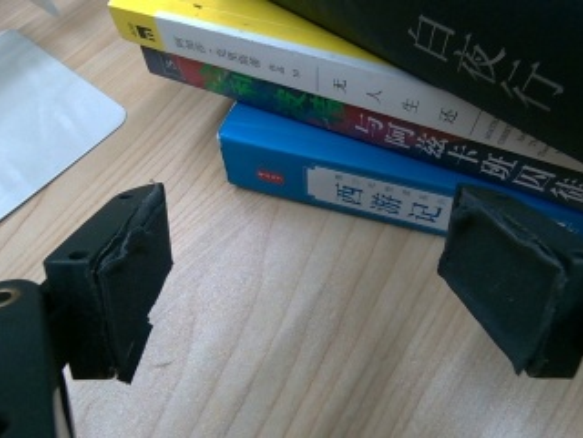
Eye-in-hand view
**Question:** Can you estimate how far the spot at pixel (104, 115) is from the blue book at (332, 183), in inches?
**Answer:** Best guess: 5.2 inches.

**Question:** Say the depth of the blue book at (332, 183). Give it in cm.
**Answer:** Close to 14.4 centimetres.

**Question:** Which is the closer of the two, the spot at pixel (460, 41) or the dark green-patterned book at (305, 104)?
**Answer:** That would be the spot at pixel (460, 41).

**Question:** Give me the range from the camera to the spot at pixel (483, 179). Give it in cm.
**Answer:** The spot at pixel (483, 179) sits about 12.4 centimetres away.

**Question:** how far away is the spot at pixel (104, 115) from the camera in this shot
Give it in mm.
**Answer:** 201 millimetres, roughly.

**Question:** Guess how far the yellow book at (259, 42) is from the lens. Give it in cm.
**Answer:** 11.9 centimetres, roughly.

